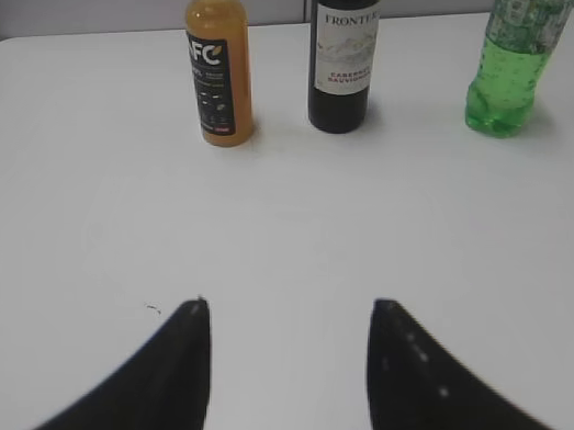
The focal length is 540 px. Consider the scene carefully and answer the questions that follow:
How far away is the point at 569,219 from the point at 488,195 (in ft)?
0.221

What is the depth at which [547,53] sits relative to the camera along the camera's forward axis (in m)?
0.464

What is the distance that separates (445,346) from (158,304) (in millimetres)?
213

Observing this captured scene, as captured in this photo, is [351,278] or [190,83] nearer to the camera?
[351,278]

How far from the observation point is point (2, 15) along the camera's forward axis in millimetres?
645

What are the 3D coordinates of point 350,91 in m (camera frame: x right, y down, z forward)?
(0.060, -0.117, 0.506)

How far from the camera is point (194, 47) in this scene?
1.483 feet

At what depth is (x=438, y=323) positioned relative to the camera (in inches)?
15.87

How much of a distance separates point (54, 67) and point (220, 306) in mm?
389

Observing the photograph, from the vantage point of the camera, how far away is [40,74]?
612 millimetres

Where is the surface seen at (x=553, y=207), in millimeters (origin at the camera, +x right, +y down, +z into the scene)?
(236, -7, 484)

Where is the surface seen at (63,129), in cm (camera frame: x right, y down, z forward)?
(-22.8, -8.7, 54.5)

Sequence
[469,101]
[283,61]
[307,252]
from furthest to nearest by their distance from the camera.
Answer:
[283,61], [469,101], [307,252]

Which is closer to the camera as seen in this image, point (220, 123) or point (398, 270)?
point (398, 270)

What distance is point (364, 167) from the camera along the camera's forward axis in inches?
20.41

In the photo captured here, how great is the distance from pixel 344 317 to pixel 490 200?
0.614 ft

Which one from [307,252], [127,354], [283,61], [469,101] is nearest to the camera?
[127,354]

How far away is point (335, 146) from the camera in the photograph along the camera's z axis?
0.539 meters

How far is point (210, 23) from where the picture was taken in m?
0.429

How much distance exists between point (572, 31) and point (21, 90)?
0.676m

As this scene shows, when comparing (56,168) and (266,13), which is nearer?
(56,168)

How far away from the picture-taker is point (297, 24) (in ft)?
2.301

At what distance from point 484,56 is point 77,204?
393 millimetres
